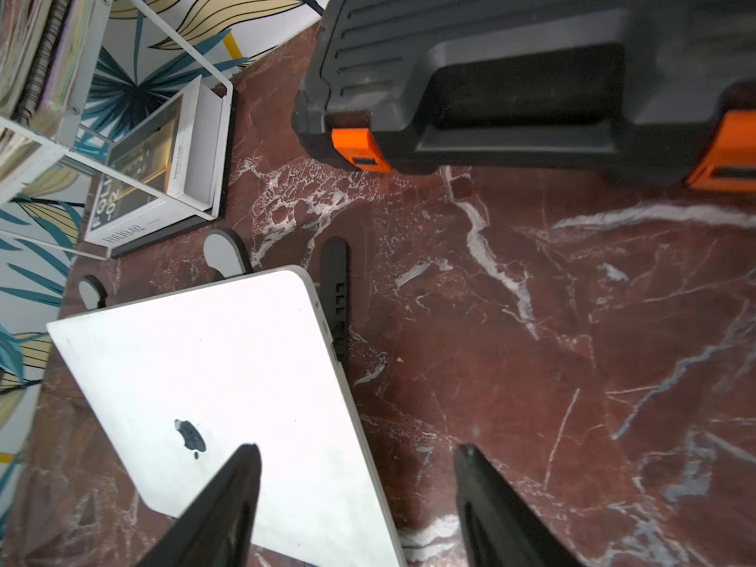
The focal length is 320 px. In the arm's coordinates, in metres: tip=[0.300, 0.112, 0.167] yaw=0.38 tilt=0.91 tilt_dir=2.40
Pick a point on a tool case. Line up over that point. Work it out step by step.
Tool case: pixel (657, 91)
Where the gripper would land: (466, 423)
Error right in the image ≈ 0.118 m
Error up in the image ≈ 0.141 m
Image right, in the arm's axes = (cos(yaw), sin(yaw)) = (cos(0.38), sin(0.38)) = (0.929, 0.371)
Image up, in the arm's axes = (-sin(yaw), cos(yaw)) = (-0.371, 0.929)
Move = error right × image right + error up × image up = 0.118 × (0.929, 0.371) + 0.141 × (-0.371, 0.929) = (0.057, 0.175) m
New position = tip + move = (0.300, 0.112) + (0.057, 0.175) = (0.357, 0.287) m
Length of the move = √(0.057² + 0.175²) = 0.184 m
Already lined up (within 0.02 m)? 0.184 ≥ 0.02, so no
